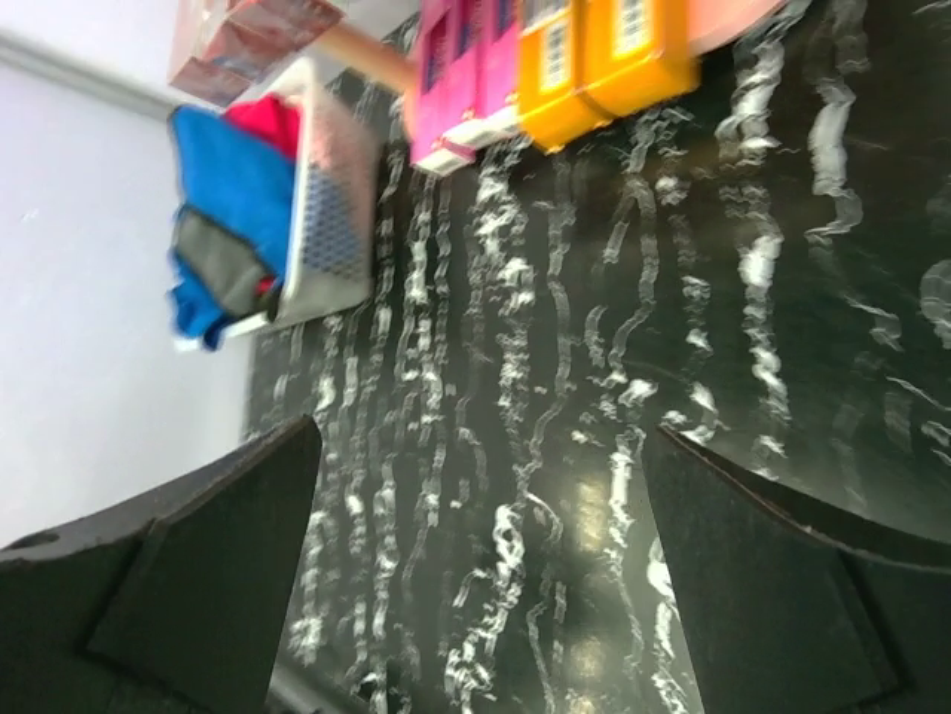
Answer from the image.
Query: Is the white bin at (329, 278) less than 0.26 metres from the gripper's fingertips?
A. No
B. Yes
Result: A
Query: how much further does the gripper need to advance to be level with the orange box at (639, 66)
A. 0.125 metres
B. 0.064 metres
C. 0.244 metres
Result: C
